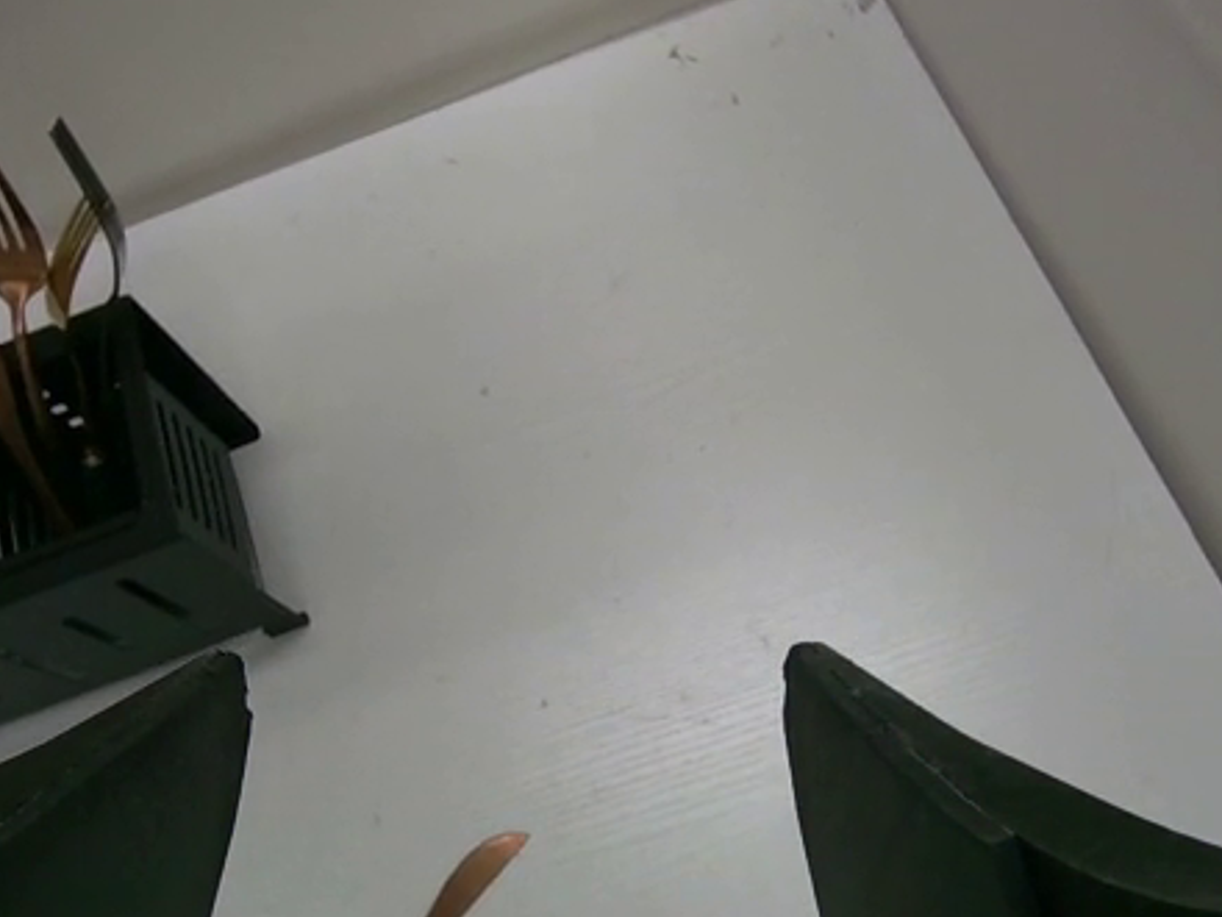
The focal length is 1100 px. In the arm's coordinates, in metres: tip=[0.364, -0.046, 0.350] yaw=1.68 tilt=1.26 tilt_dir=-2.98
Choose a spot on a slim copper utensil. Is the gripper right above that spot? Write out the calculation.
Slim copper utensil: at (476, 871)
Going straight down, the gripper lands at: (666, 873)
Error right in the picture ≈ -0.079 m
Error up in the picture ≈ 0.002 m
Picture right, in the arm's axes = (cos(yaw), sin(yaw)) = (cos(1.68), sin(1.68)) = (-0.109, 0.994)
Picture up, in the arm's axes = (-sin(yaw), cos(yaw)) = (-0.994, -0.109)
Move = error right × picture right + error up × picture up = -0.079 × (-0.109, 0.994) + 0.002 × (-0.994, -0.109) = (0.007, -0.079) m
New position = tip + move = (0.364, -0.046) + (0.007, -0.079) = (0.371, -0.125) m
Length of the move = √(0.007² + (-0.079)²) = 0.079 m
Lined up (within 0.02 m)? 0.079 ≥ 0.02, so no
